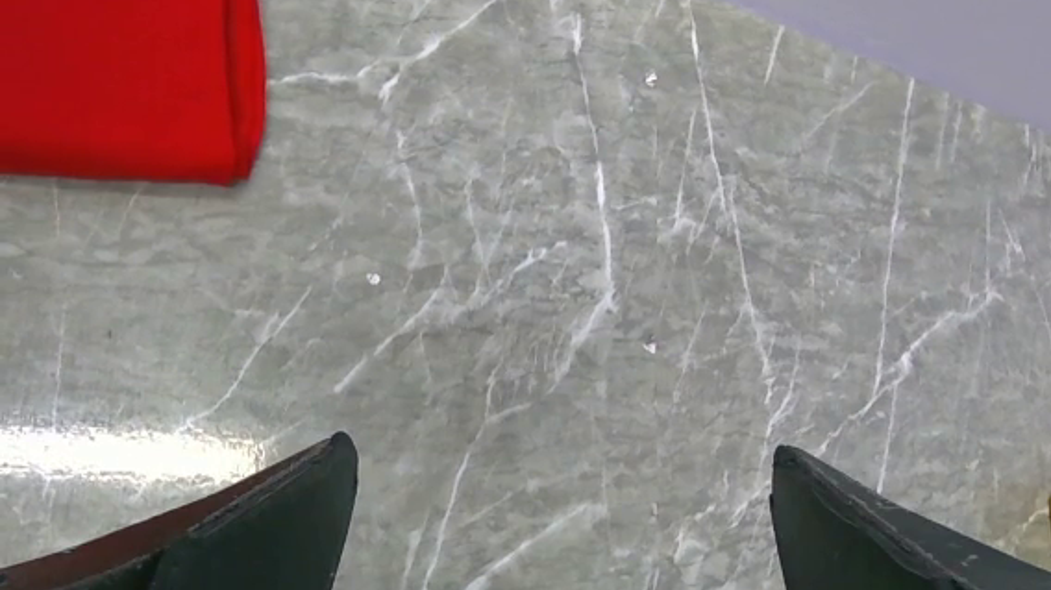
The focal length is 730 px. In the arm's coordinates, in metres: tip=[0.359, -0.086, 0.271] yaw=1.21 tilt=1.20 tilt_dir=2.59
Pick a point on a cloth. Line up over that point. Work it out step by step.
Cloth: pixel (134, 76)
Going straight down, the gripper lands at: (355, 527)
Gap right in the image ≈ -0.129 m
Gap up in the image ≈ 0.203 m
Image right, in the arm's axes = (cos(yaw), sin(yaw)) = (cos(1.21), sin(1.21)) = (0.353, 0.936)
Image up, in the arm's axes = (-sin(yaw), cos(yaw)) = (-0.936, 0.353)
Move = gap right × image right + gap up × image up = -0.129 × (0.353, 0.936) + 0.203 × (-0.936, 0.353) = (-0.236, -0.049) m
Target = tip + move = (0.359, -0.086) + (-0.236, -0.049) = (0.123, -0.135) m
Length of the move = √((-0.236)² + (-0.049)²) = 0.241 m
Lined up already (within 0.02 m)? 0.241 ≥ 0.02, so no
